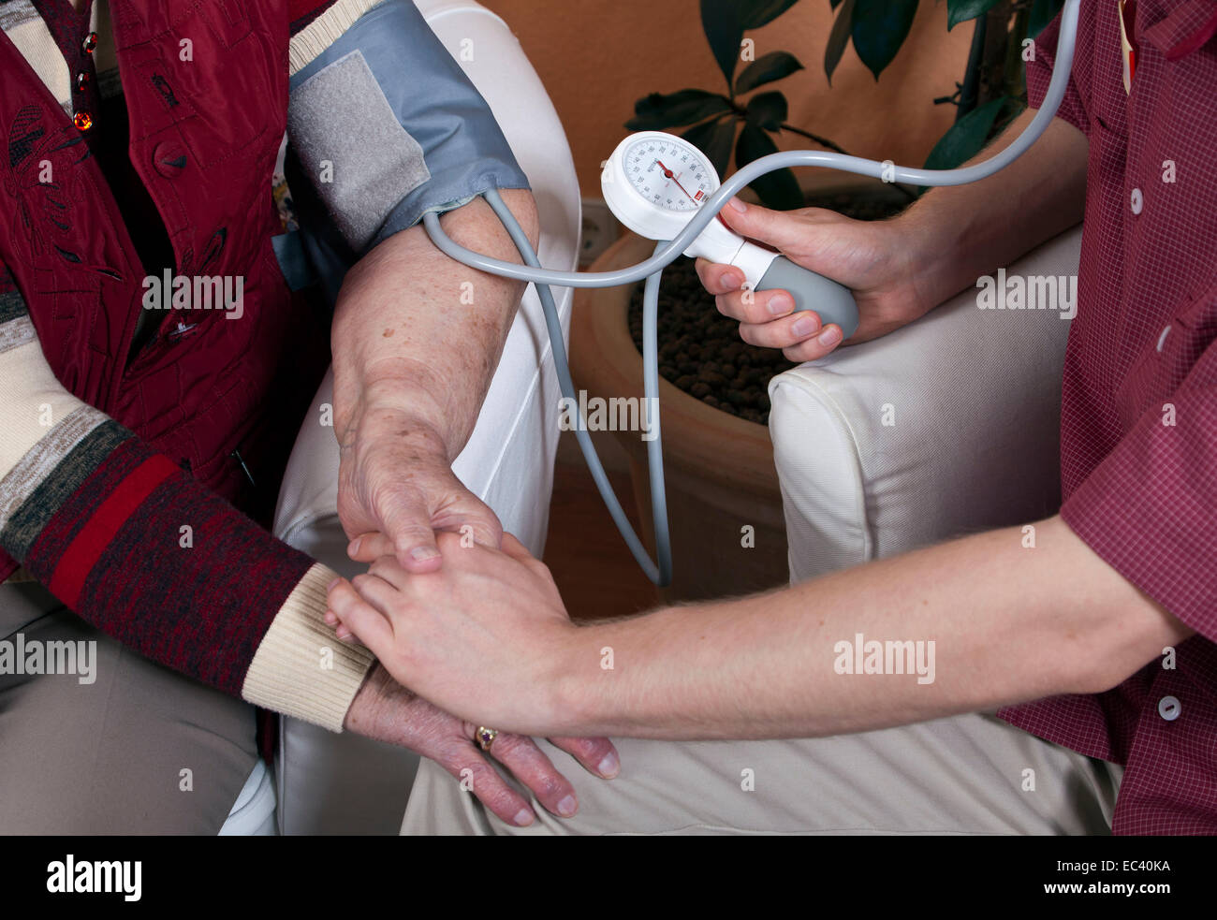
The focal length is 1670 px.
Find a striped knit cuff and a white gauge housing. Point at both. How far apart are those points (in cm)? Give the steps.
Striped knit cuff: pixel (307, 660), depth ≈ 102.6 cm
White gauge housing: pixel (673, 198), depth ≈ 103.2 cm
Gap in the image plane ≈ 36.3 cm
Depth gap = 103.2 − 102.6 = 0.6 cm
Distance = √(gap in the image plane² + depth gap²) = √(36.3² + 0.6²) = 36.3 cm
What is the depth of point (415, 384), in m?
1.09
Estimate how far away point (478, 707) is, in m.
0.94
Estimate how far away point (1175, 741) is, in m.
0.93
